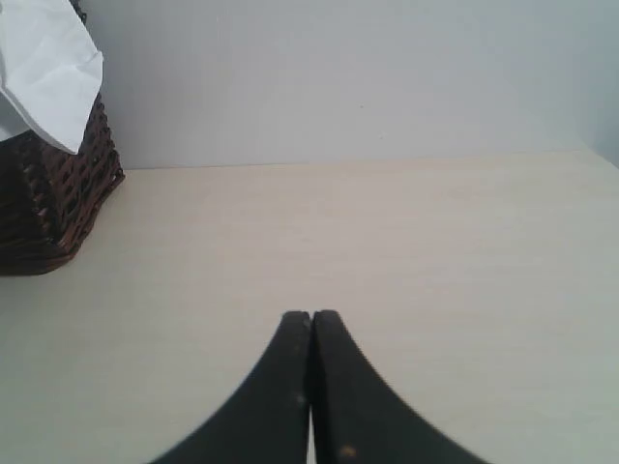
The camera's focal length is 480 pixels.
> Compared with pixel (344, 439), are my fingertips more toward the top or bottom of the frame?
top
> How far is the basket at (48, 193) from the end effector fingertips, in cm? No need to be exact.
41
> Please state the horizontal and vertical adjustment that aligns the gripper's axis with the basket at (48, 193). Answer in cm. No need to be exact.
left: 24, down: 6
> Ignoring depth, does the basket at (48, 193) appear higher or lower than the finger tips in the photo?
higher
